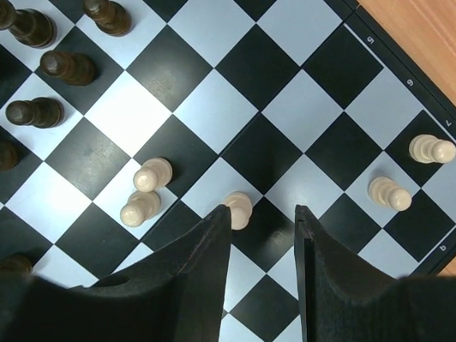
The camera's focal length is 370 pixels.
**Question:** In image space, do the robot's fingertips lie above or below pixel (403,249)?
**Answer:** Above.

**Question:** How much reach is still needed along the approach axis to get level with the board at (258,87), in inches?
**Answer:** 3.0

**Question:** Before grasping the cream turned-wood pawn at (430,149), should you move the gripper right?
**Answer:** Yep.

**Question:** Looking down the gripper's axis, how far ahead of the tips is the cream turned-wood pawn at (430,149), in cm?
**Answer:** 4.5

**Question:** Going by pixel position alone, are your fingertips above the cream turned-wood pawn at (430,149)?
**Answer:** Nope.

